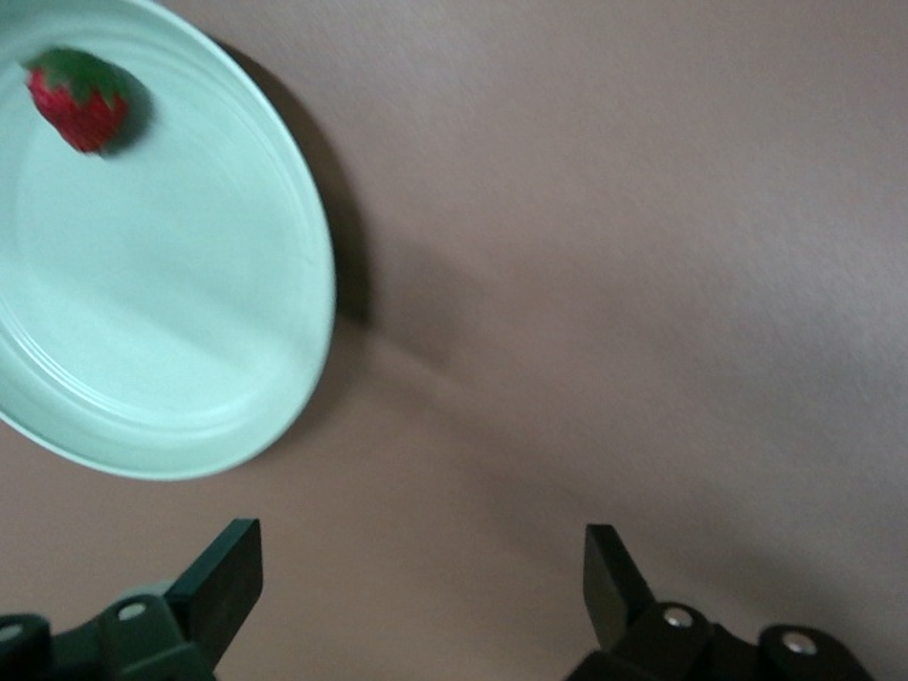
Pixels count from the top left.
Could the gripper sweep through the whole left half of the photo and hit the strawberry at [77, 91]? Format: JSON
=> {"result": "yes"}
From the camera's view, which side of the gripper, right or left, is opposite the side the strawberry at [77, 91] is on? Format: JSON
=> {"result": "right"}
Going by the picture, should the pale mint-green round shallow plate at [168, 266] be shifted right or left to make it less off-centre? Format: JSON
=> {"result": "right"}
